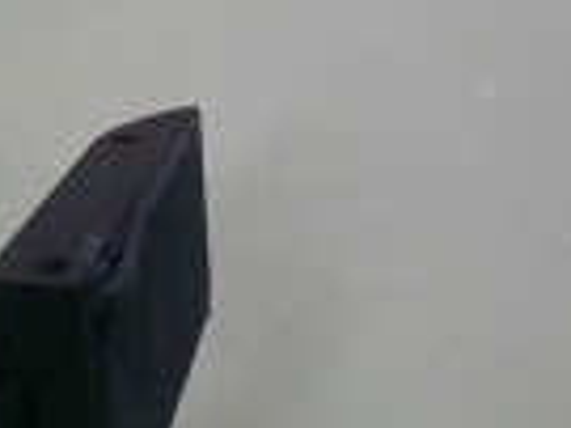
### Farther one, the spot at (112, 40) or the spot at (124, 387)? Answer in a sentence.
The spot at (112, 40) is the farther one.

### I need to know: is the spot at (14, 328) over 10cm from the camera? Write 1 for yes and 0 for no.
0

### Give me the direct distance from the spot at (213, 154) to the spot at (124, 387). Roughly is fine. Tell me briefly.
Straight line: 11cm.

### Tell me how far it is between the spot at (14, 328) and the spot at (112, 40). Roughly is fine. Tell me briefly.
About 12cm apart.

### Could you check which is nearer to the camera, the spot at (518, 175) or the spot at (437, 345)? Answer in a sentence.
The spot at (437, 345) is closest.

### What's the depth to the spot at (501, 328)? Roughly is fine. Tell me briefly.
Approximately 18cm.

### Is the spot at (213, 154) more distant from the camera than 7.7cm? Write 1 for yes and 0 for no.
1

